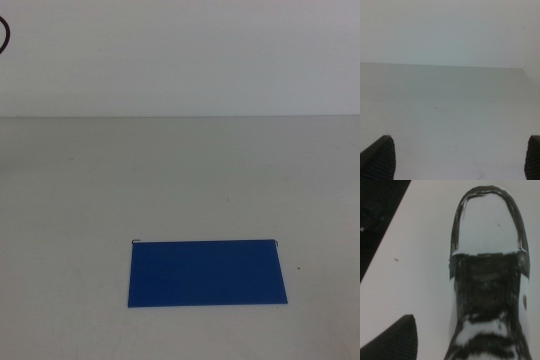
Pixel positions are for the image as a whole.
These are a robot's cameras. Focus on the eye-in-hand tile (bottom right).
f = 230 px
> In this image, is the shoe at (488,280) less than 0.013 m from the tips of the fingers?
No.
